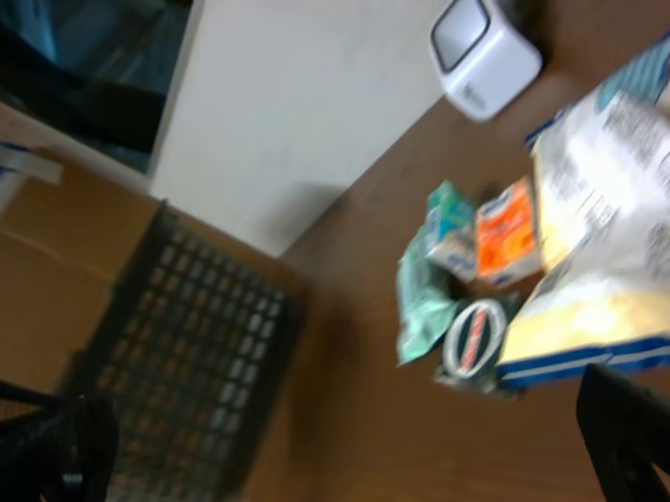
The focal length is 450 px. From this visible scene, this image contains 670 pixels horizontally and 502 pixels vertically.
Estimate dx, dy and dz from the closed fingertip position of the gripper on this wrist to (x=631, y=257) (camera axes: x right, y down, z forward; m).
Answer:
(0.127, -0.032, 0.097)

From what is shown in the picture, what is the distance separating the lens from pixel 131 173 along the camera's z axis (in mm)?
1014

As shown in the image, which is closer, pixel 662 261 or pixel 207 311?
pixel 662 261

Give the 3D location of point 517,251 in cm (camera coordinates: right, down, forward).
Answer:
(12.3, 0.1, 30.4)

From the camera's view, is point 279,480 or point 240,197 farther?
point 240,197

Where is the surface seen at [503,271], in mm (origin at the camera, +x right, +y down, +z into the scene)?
(117, 14, 314)

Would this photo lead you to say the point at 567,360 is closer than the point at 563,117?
Yes

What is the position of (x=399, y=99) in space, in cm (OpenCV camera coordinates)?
(9.7, -22.6, 67.4)

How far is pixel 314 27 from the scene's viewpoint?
0.614m

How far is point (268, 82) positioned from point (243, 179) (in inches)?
10.12

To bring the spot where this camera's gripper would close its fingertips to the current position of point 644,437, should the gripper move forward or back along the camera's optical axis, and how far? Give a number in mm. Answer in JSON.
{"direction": "back", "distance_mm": 21}

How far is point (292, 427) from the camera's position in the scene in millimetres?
572

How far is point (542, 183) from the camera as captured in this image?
29.4 cm

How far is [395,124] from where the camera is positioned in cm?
71.5

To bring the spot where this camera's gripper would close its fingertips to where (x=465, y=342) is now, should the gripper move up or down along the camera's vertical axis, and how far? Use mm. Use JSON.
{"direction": "down", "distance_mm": 29}

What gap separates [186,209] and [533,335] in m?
0.974

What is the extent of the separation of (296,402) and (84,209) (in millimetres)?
671

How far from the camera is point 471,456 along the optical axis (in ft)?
0.963

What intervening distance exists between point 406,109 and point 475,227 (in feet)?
1.235

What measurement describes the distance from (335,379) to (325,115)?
42.6cm

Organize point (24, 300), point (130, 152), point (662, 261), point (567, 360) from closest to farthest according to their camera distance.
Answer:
1. point (662, 261)
2. point (567, 360)
3. point (24, 300)
4. point (130, 152)

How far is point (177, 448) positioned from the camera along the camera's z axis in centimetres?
59.3

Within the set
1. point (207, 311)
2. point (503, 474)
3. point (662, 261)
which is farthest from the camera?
point (207, 311)

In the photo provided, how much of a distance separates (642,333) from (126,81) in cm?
86.6

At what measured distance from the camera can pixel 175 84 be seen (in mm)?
771

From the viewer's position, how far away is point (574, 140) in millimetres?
256

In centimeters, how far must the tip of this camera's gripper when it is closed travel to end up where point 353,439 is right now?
36.5
